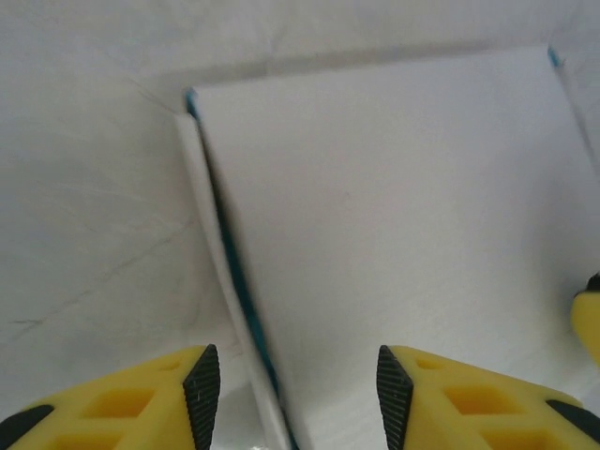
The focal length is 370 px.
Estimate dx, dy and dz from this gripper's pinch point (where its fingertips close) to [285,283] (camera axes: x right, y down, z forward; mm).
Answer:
(-4, -14, 46)

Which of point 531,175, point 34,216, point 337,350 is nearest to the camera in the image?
point 34,216

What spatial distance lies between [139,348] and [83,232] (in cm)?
4.5

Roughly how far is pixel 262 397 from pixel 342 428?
1.33 inches

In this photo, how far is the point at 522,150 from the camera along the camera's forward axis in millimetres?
207

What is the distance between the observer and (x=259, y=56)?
16.1 centimetres

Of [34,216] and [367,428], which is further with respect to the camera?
[367,428]

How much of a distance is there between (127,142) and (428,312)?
142 millimetres

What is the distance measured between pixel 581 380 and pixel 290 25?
0.831 ft

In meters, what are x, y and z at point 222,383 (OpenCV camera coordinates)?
(-0.028, 0.061, 0.141)

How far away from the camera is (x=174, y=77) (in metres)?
0.147

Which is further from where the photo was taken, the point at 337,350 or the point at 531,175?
the point at 531,175

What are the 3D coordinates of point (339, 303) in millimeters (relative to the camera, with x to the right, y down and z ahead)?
(18, 31, 146)

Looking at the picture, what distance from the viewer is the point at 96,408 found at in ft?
0.211

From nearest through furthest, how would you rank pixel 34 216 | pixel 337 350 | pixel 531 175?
1. pixel 34 216
2. pixel 337 350
3. pixel 531 175

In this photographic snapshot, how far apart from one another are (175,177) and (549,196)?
0.206m

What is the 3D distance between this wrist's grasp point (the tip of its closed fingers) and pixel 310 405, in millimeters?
58

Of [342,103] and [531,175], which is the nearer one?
[342,103]

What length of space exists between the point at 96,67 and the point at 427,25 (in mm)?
169

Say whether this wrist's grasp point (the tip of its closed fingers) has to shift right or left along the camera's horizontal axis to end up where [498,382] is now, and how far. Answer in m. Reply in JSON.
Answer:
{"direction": "right", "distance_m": 0.037}

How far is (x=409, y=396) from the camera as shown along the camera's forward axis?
0.070 metres

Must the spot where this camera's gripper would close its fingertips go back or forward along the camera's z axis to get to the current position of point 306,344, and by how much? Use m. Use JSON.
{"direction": "forward", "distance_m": 0.047}

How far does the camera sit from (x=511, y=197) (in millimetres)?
196

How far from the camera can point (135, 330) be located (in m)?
0.131

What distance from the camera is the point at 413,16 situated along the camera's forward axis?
19.9 cm

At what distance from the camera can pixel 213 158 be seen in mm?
140

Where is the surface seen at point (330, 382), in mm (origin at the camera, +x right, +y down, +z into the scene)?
(14, 61, 143)
